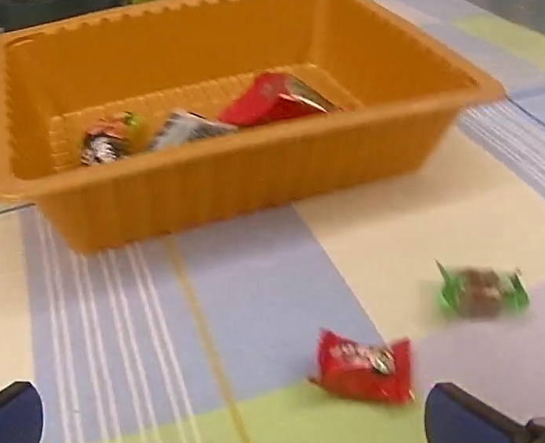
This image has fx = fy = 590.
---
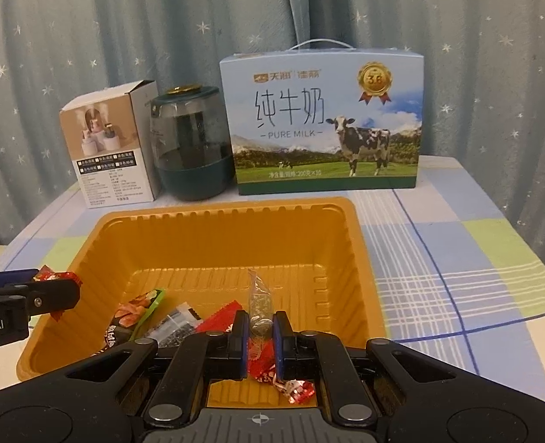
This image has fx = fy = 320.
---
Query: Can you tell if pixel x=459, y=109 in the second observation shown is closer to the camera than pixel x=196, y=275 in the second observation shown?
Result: no
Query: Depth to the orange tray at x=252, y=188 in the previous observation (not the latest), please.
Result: 29.8 centimeters
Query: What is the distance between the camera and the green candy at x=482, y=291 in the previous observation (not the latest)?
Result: 24.8 centimeters
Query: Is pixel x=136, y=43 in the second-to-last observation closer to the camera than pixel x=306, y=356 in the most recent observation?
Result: no
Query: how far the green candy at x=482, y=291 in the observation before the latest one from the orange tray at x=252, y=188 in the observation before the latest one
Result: 12.4 centimeters
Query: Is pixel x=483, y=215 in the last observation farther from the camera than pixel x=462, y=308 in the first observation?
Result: yes
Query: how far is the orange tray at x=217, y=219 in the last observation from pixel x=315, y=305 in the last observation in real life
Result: 12.6 centimeters
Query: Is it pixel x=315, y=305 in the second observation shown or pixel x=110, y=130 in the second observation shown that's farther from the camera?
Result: pixel x=110, y=130 in the second observation shown
